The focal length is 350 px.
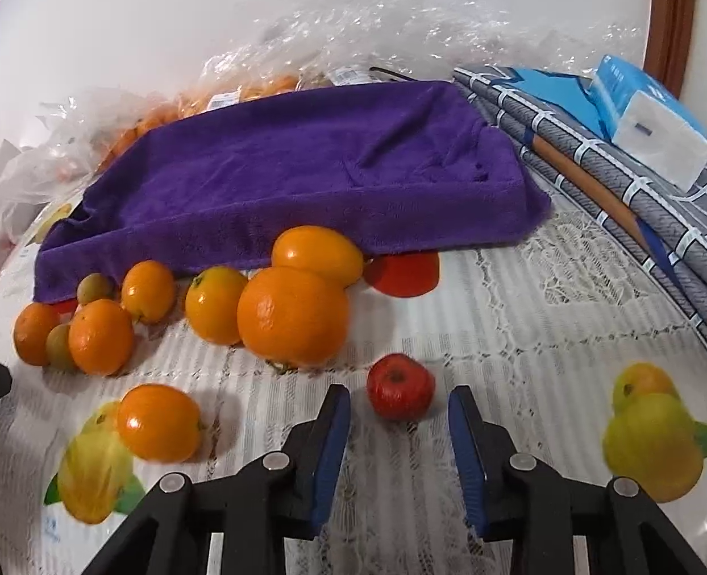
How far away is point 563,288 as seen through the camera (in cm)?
14.8

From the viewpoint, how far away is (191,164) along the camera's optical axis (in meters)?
0.29

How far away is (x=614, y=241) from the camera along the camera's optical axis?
165 mm

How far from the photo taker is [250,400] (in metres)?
0.13

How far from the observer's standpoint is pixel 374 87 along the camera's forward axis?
0.29 meters

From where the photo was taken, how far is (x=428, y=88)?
0.28m

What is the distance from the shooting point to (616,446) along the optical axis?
9.3cm

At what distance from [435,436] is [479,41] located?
1.452ft

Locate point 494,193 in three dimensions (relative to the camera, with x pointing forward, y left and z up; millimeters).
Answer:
(151, -65, 45)

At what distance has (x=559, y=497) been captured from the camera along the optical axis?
0.05m

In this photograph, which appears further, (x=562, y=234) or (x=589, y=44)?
(x=589, y=44)

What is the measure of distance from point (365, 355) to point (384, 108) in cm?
24.5

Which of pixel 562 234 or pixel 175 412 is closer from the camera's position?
pixel 175 412

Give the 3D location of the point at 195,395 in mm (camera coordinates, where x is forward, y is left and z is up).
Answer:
(137, 71, -46)

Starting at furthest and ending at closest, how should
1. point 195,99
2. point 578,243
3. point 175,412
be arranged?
point 195,99 → point 578,243 → point 175,412

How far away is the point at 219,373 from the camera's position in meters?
0.14

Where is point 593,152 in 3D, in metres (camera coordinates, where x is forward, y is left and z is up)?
(0.161, -0.139, 0.084)

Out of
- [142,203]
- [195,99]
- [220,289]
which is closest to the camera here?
[220,289]

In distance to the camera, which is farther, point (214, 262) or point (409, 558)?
point (214, 262)

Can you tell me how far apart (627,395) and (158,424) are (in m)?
0.18

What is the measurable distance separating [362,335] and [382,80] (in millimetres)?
300

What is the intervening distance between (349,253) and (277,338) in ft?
0.18

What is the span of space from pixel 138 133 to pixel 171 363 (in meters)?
0.39
